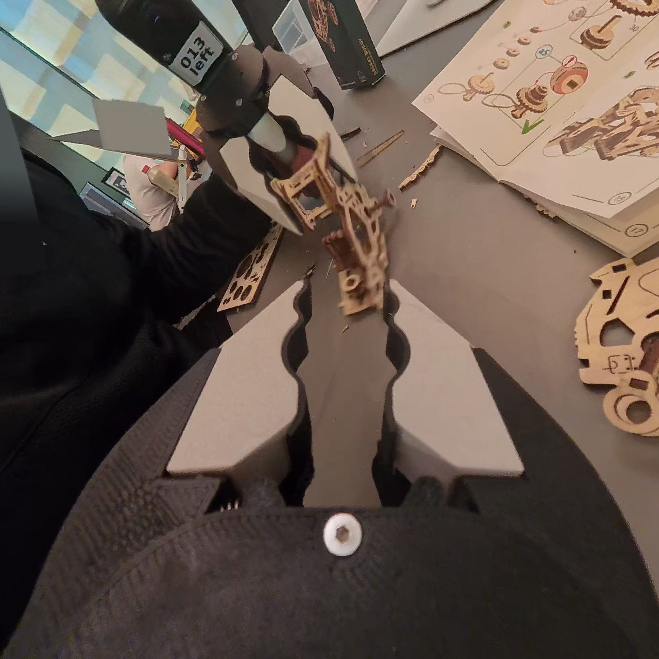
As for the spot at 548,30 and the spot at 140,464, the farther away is the spot at 548,30.
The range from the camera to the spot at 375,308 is 21cm.
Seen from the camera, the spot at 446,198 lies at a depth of 20cm.
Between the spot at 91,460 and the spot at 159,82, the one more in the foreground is the spot at 91,460.
